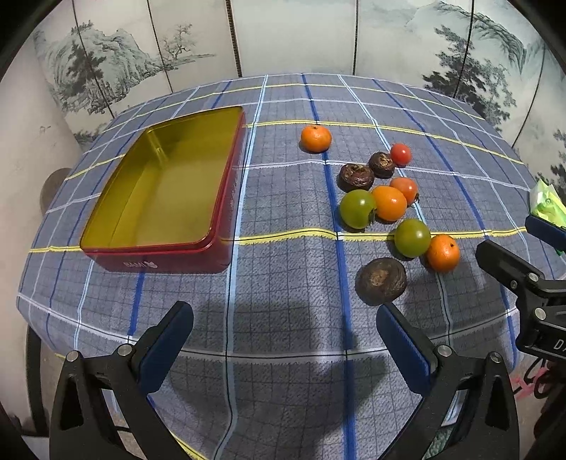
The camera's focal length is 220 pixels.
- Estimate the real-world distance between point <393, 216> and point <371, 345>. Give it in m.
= 0.123
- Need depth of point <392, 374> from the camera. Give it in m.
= 0.133
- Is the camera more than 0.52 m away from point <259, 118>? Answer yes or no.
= No
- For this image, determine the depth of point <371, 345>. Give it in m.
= 0.149
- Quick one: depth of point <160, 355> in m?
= 0.067
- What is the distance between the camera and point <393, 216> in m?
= 0.196
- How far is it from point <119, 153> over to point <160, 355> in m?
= 0.476
